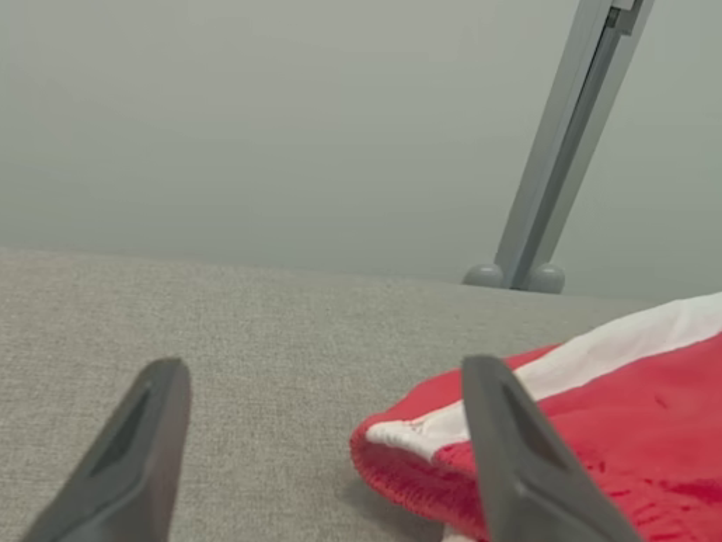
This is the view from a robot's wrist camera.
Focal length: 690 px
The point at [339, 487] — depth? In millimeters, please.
Close to 216 mm.
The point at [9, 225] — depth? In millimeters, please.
Close to 614 mm.
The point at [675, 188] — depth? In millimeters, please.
Close to 702 mm.
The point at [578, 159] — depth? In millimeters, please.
Close to 674 mm.
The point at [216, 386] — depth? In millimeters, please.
Close to 254 mm.
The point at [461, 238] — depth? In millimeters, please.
Close to 690 mm.
